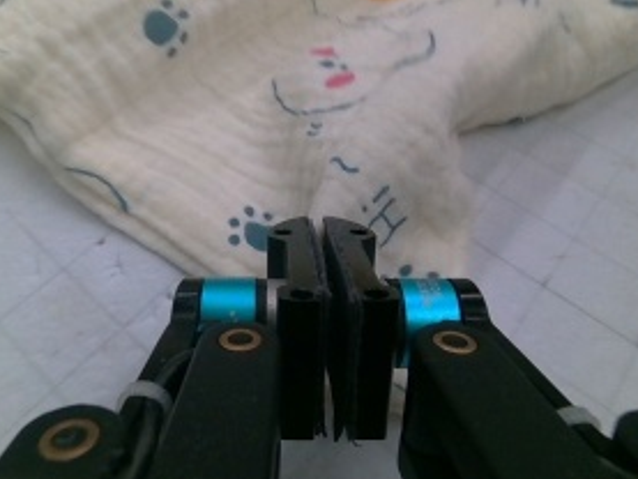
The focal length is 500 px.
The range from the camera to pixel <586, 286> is 13.8 centimetres.
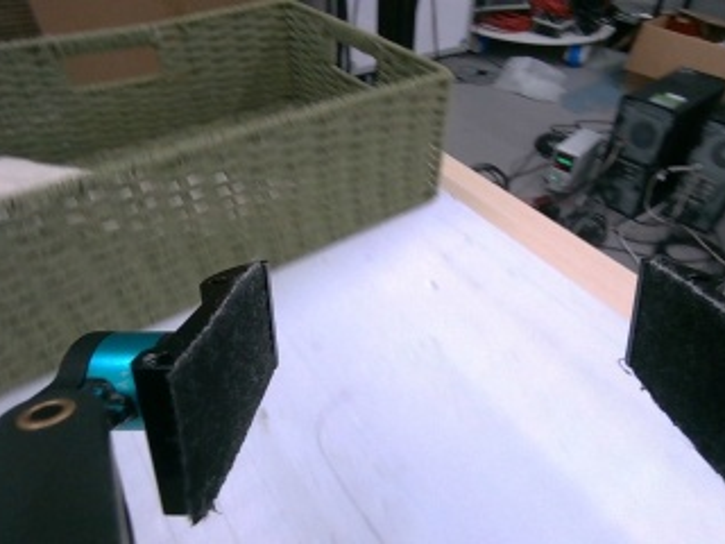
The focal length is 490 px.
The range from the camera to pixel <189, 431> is 7.0 centimetres.
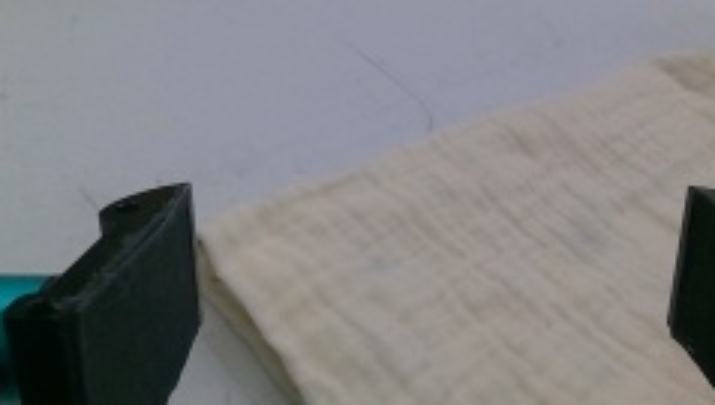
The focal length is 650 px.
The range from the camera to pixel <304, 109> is 26.9 centimetres.
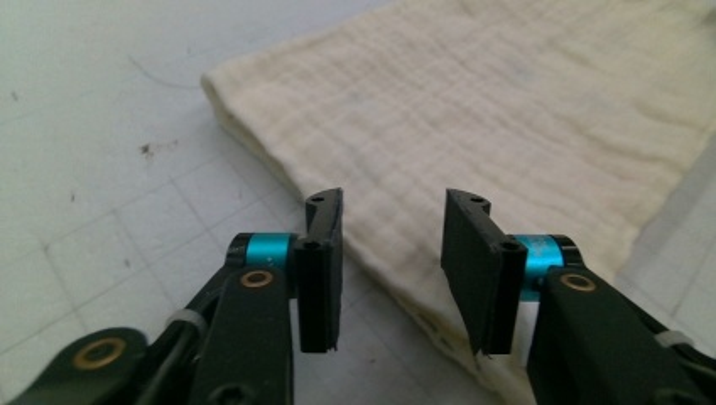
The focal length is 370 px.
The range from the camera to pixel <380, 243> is 11.9 centimetres.
